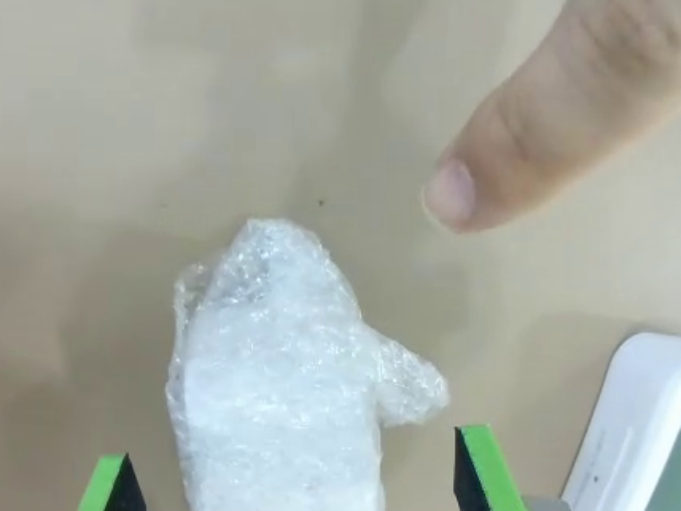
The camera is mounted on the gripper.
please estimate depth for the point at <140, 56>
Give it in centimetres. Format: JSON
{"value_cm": 18.7}
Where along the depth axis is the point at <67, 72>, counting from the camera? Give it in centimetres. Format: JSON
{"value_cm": 18.3}
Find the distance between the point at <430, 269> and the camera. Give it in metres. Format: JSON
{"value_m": 0.223}
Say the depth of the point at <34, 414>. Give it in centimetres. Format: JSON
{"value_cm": 20.6}
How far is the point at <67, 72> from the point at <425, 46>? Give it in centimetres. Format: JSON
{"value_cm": 13.0}
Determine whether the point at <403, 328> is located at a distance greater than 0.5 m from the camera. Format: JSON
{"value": false}
